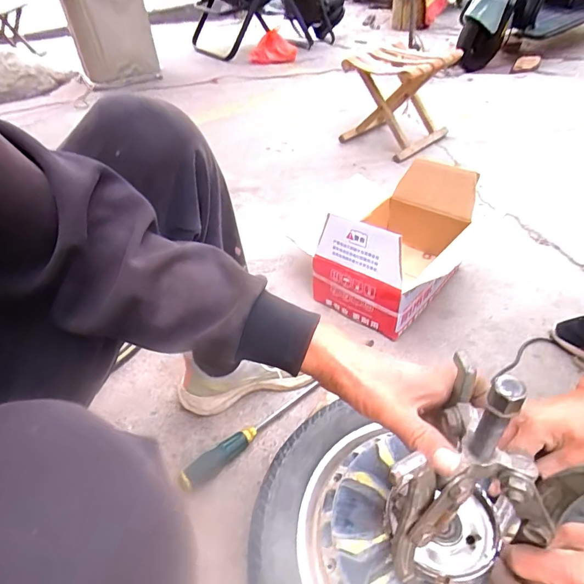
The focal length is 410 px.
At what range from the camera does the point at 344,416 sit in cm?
50.3

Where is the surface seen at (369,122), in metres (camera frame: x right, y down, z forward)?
(0.278, -0.612, 1.473)

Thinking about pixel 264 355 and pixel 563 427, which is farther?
pixel 563 427

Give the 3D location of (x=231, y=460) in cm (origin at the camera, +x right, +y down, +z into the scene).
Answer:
(-9.3, 25.8, 62.4)

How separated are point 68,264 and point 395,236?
52.8cm

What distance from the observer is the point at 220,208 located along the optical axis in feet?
1.495

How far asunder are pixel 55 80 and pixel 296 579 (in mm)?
2612

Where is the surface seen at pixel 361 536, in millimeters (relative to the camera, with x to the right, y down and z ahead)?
(66, 233, 389)

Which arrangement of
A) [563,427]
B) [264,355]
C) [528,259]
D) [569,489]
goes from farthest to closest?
[528,259] > [563,427] > [264,355] > [569,489]

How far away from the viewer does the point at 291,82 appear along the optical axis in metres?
2.152

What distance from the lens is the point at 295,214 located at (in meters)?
1.195

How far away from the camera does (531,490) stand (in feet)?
0.878

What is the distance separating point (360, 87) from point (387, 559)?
1.876m

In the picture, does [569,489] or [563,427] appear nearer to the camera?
[569,489]

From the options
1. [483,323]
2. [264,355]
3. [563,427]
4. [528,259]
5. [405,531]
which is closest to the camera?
[405,531]

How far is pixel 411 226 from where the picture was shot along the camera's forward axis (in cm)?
99.3

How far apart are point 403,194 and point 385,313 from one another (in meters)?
0.340

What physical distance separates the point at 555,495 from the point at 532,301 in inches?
27.90

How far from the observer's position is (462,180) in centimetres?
87.9

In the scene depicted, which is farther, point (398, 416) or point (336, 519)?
point (336, 519)

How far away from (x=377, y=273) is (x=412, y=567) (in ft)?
1.612

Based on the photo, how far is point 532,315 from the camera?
0.849 m

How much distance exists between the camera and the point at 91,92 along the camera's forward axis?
215.7cm
